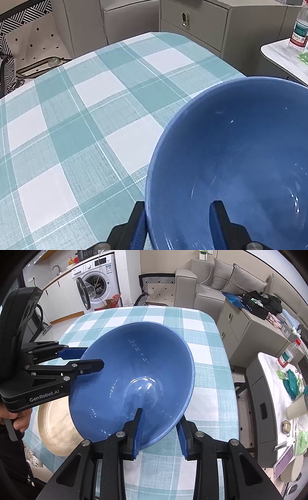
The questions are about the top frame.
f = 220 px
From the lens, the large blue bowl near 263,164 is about 16.9 cm away.
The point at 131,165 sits 26.7 cm from the camera.
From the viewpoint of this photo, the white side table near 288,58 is 60.2 cm away.
